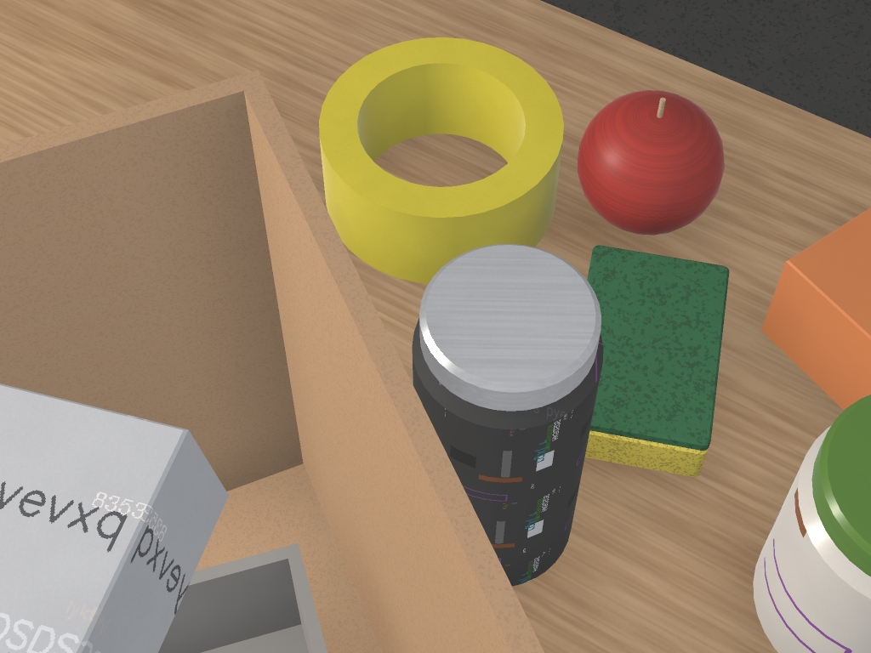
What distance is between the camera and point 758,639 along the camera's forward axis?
521 millimetres

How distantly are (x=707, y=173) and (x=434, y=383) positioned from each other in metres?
0.219

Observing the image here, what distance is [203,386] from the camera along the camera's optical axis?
1.604 feet

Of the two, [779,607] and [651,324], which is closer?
[779,607]

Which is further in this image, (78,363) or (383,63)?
(383,63)

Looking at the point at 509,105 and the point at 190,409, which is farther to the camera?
the point at 509,105

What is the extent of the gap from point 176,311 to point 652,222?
0.243 m

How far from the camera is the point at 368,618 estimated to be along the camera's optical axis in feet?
1.712

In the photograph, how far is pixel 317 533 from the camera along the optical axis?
21.39 inches

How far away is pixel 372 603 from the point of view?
49.3 centimetres

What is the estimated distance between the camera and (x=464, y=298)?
0.431m

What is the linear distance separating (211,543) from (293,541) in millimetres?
33

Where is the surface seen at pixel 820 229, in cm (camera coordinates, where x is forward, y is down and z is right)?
(63.7, -4.6, 18.1)

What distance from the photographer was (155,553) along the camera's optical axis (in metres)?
0.325

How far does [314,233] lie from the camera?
0.354m

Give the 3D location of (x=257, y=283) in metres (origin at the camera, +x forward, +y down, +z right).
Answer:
(0.455, -0.014, -0.060)

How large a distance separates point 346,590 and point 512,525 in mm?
84
